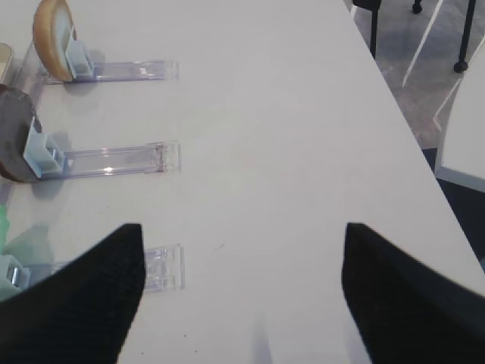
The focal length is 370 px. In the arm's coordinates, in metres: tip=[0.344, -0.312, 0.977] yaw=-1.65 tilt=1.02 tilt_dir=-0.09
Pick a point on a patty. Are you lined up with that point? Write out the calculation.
Patty: at (15, 133)
Going straight down, the gripper lands at: (238, 361)
Offset right in the picture: about -0.201 m
Offset up in the picture: about 0.175 m
Picture right, in the arm's axes = (cos(yaw), sin(yaw)) = (cos(-1.65), sin(-1.65)) = (-0.079, -0.997)
Picture up, in the arm's axes = (-sin(yaw), cos(yaw)) = (0.997, -0.079)
Move = offset right * picture right + offset up * picture up = -0.201 * (-0.079, -0.997) + 0.175 * (0.997, -0.079) = (0.190, 0.187) m
Goal = tip + move = (0.344, -0.312) + (0.190, 0.187) = (0.534, -0.125) m
Length of the move = sqrt(0.190^2 + 0.187^2) = 0.267 m
Lined up (within 0.02 m)? 0.267 >= 0.02, so no
